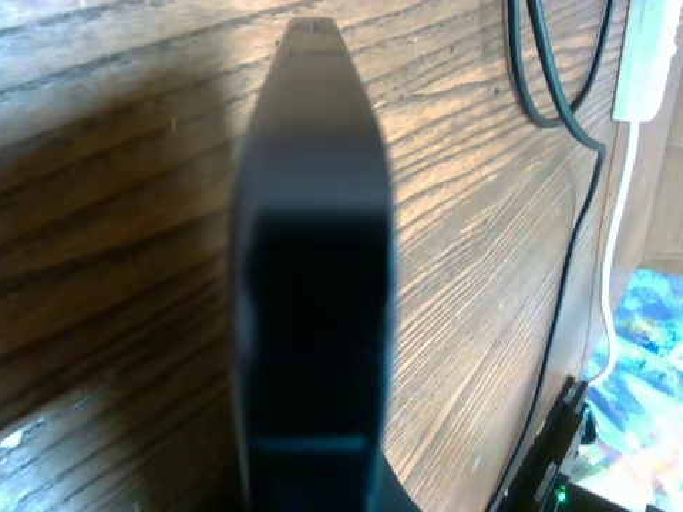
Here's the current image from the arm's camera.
point (165, 333) camera range	10.1 centimetres.
point (473, 262) z-depth	23.1 centimetres.
point (417, 124) depth estimate	16.3 centimetres.
point (579, 117) camera depth	32.1 centimetres.
point (655, 414) or point (140, 246) in front	Point (140, 246).
distance from camera to point (485, 295)	25.7 centimetres.
3D distance between point (140, 246) and point (473, 262)	17.5 centimetres.
